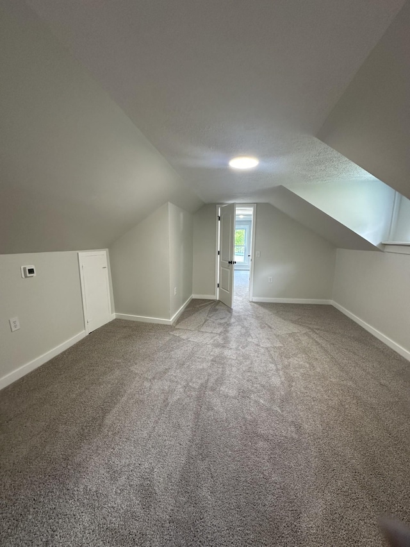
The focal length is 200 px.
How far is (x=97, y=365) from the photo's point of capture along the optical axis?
213 cm

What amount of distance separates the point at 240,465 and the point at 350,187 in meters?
3.44

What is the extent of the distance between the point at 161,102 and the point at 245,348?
247 centimetres

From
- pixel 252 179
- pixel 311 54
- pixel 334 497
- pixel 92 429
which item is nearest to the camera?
pixel 311 54

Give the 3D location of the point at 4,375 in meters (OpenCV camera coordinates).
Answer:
(-1.85, 0.94, 1.83)

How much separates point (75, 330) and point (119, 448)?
180 cm

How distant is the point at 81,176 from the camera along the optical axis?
155 centimetres

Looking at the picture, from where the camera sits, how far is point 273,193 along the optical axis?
3.26 metres

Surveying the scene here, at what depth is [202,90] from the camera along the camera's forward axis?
1.03 m

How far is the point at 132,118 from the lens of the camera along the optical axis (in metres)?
1.28

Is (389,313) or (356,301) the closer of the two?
(389,313)

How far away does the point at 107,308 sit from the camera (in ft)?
10.6

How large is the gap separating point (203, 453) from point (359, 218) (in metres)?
3.26

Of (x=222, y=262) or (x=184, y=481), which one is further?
(x=222, y=262)

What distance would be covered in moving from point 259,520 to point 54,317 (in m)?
2.52

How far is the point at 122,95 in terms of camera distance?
3.51ft

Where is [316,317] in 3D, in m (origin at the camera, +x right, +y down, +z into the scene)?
(1.96, 0.77, 3.49)

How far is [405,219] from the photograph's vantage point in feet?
8.75

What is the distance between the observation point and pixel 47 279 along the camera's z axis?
87.4 inches

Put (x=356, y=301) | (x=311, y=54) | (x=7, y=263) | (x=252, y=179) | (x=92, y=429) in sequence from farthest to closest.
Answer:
(x=356, y=301)
(x=252, y=179)
(x=7, y=263)
(x=92, y=429)
(x=311, y=54)

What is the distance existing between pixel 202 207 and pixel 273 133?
2.91 m

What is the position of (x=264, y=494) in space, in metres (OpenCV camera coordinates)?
(0.32, 1.19, 1.07)

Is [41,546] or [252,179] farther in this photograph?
[252,179]
